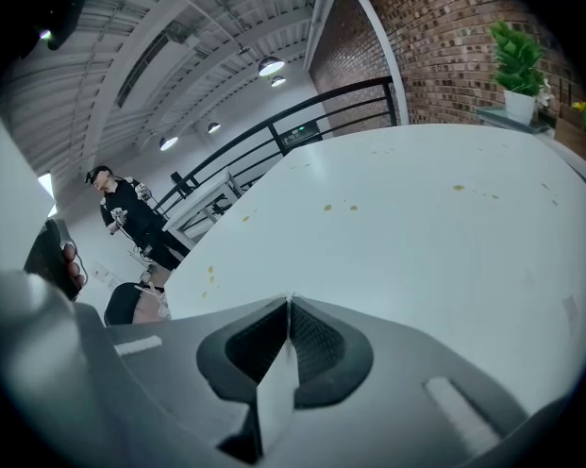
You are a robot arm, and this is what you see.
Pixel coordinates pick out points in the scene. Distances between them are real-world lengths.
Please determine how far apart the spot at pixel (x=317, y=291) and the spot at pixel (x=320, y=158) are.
12.1 inches

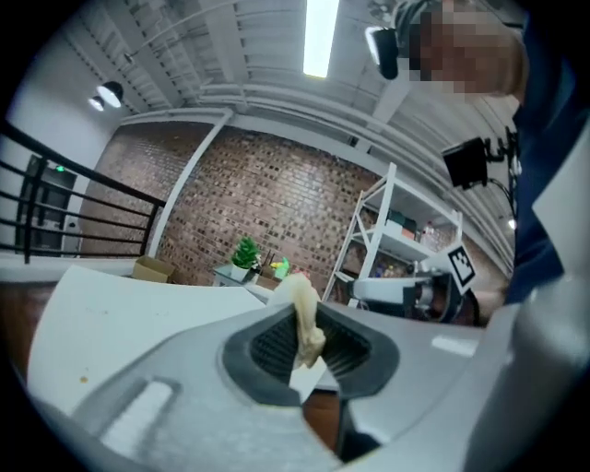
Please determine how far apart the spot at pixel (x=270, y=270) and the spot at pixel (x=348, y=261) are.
33.6 inches

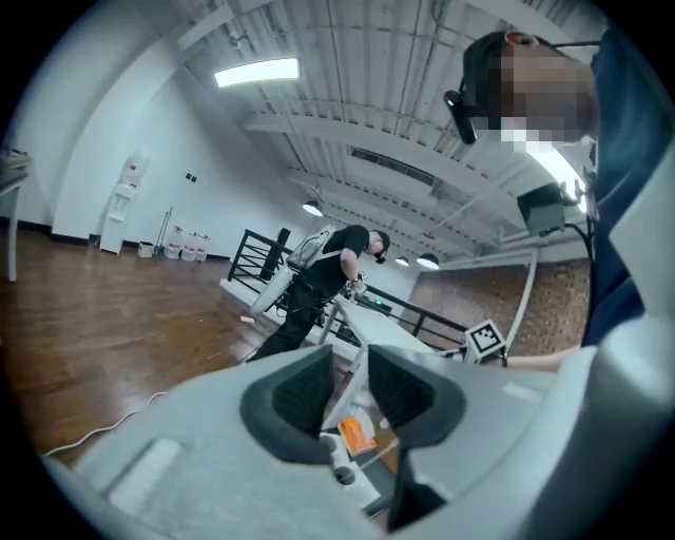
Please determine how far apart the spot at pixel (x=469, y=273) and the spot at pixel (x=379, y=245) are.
145.8 inches

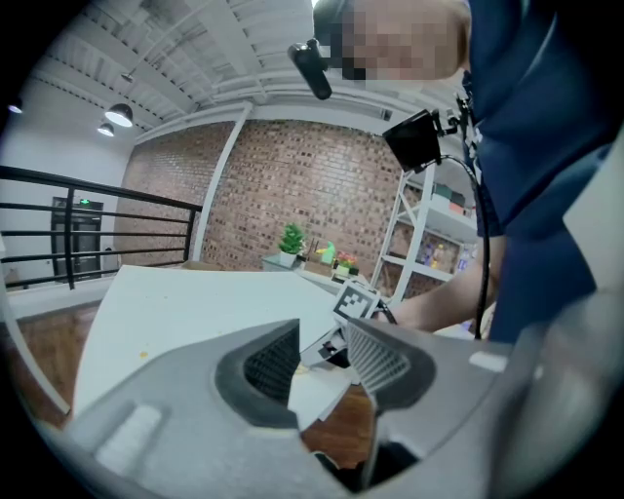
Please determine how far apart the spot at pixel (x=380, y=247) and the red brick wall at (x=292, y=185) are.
45.4 inches

